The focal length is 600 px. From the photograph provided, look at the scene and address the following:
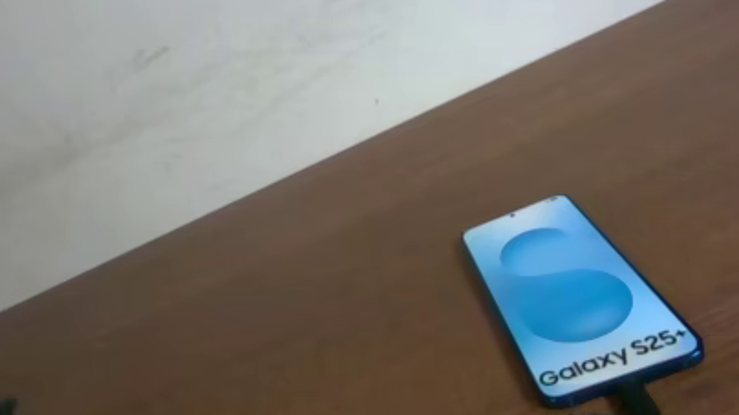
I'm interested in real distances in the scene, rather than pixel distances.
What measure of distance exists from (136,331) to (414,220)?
24.8cm

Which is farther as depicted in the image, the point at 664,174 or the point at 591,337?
the point at 664,174

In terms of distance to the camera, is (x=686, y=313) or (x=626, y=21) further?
(x=626, y=21)

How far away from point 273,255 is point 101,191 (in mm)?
223

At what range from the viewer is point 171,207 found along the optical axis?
61.9 centimetres

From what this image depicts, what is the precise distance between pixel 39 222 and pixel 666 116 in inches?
22.99

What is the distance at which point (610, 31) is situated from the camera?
64.1 centimetres

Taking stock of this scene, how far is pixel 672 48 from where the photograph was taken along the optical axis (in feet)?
1.846

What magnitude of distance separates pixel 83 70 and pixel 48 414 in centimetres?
31.3

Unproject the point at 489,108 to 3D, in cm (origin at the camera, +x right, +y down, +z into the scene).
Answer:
(11.3, -9.5, 59.5)

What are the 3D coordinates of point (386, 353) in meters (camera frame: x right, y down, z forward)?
(0.010, 0.088, 0.357)

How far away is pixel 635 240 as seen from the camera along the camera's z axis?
0.369m

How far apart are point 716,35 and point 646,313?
35.4 cm

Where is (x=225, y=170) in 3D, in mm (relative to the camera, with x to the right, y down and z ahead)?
(-153, -39, 618)

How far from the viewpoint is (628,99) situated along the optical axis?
0.512 metres

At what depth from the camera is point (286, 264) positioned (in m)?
0.483

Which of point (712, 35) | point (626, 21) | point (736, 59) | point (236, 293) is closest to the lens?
point (236, 293)

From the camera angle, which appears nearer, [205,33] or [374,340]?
[374,340]

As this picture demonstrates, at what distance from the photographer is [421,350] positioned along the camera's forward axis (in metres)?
0.351

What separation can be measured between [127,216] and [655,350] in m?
0.509

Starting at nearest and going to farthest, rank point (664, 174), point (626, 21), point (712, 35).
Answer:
1. point (664, 174)
2. point (712, 35)
3. point (626, 21)

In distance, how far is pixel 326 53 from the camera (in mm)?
595

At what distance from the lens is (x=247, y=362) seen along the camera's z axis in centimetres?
39.4
